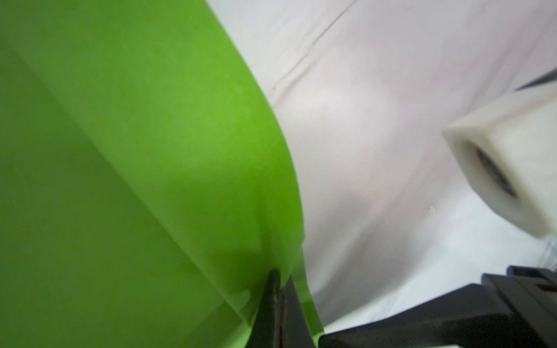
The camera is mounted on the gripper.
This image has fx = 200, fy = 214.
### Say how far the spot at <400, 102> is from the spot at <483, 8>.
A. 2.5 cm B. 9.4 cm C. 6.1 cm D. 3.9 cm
B.

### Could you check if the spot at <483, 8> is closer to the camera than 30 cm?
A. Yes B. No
A.

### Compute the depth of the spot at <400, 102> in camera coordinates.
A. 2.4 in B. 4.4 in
B.

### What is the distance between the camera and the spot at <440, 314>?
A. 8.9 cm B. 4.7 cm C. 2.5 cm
A.

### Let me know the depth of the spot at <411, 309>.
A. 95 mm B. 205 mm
A.

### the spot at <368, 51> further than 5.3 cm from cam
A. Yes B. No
A.

